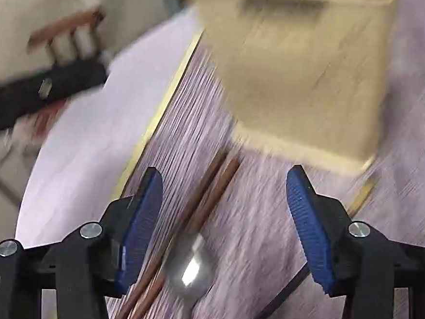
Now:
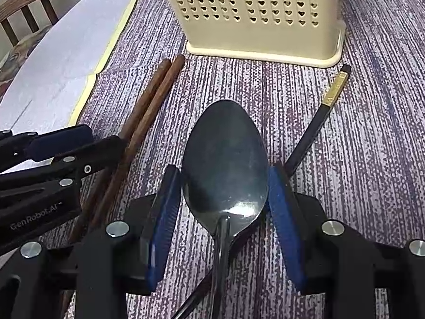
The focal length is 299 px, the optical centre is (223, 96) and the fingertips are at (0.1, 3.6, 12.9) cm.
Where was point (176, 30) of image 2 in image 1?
[225, 108]
